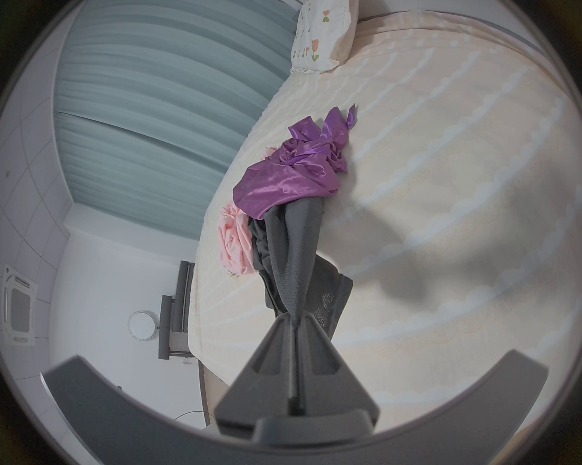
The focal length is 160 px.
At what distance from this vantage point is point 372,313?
14.9 centimetres

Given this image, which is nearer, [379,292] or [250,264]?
[379,292]

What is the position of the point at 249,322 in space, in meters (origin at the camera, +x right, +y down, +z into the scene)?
(-0.099, 0.216, 0.343)

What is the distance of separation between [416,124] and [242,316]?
1.734 ft

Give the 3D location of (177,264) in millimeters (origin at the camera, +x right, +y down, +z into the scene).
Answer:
(-2057, 565, 2450)

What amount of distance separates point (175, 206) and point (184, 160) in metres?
0.85

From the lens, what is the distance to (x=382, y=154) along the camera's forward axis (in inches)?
7.21

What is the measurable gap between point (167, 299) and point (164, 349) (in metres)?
0.79

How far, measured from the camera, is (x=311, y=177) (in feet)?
0.67

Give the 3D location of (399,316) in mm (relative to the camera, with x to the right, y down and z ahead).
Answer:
(108, 84, 126)

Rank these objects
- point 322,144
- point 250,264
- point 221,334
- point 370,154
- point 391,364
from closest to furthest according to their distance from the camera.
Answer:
point 391,364
point 370,154
point 322,144
point 250,264
point 221,334

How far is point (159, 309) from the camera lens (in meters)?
2.02

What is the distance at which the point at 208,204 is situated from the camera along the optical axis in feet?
6.67

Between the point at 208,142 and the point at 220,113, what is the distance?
33.5cm

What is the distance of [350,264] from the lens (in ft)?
0.62

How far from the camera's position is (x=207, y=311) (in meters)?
0.67

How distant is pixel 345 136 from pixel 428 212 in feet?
0.62

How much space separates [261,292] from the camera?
33.6 centimetres

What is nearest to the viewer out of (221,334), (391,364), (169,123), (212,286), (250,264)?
(391,364)

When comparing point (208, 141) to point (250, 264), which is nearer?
point (250, 264)

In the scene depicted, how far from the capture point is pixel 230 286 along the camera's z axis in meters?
0.49

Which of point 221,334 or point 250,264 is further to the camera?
point 221,334

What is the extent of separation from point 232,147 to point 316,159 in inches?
61.20
